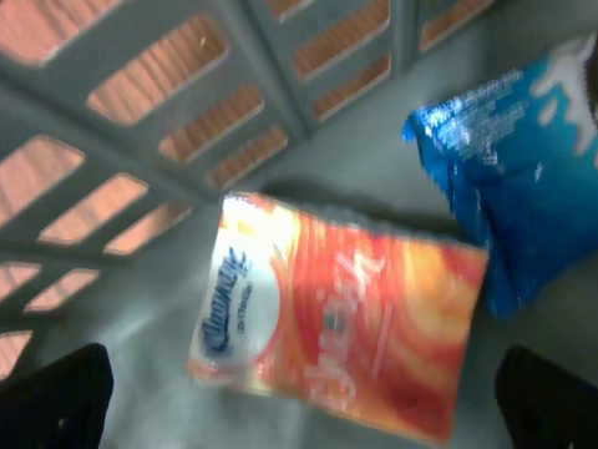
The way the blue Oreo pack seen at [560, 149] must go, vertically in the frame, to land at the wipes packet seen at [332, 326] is down.
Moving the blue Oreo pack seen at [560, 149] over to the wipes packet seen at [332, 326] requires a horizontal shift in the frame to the left.
